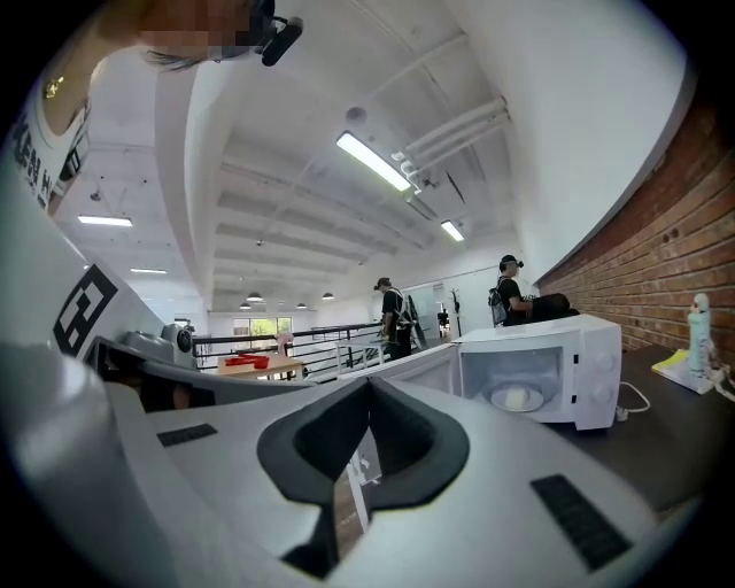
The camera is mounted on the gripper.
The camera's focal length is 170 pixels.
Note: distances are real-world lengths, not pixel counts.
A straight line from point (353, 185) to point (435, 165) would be 5 ft long.
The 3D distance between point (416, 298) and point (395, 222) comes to 8 ft.
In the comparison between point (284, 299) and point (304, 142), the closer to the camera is point (304, 142).
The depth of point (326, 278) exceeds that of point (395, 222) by 7 ft.
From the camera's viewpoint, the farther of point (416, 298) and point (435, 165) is point (416, 298).
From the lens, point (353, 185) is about 9 ft away.
